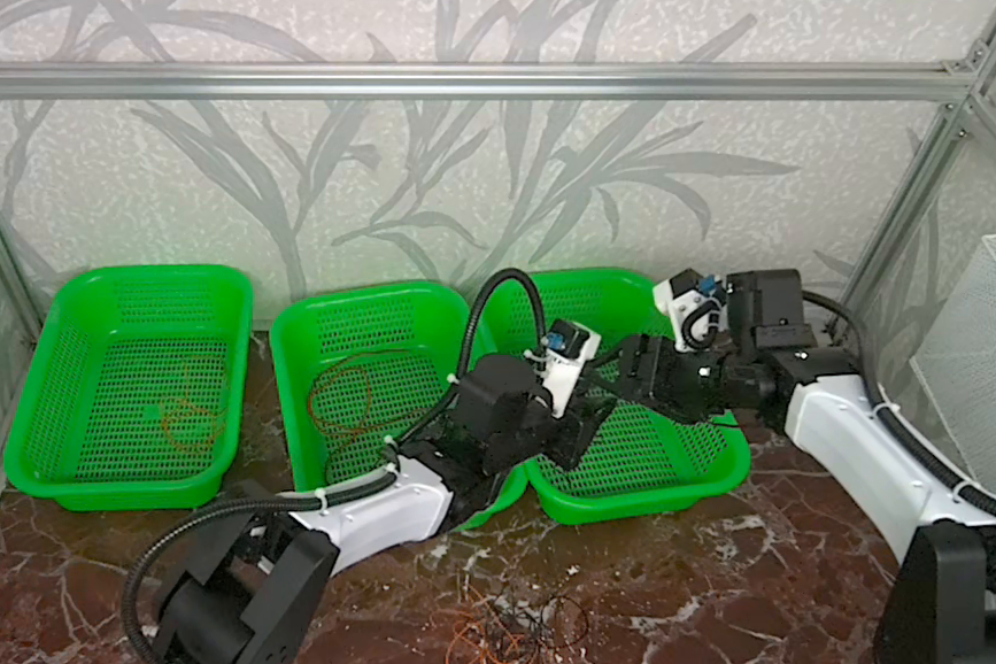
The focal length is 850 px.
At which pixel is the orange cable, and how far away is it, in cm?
(185, 417), 112.8 cm
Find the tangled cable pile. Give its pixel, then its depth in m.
(496, 628), 0.930 m
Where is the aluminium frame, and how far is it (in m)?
(975, 78), 0.955 m
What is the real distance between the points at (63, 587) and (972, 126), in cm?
117.5
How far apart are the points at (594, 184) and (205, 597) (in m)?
0.776
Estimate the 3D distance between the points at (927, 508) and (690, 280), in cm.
38.4
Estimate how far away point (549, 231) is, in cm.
116.5
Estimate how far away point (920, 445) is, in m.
0.582
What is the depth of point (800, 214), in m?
1.147
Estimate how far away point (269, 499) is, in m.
0.596
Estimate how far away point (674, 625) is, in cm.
94.8
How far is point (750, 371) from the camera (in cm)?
70.2
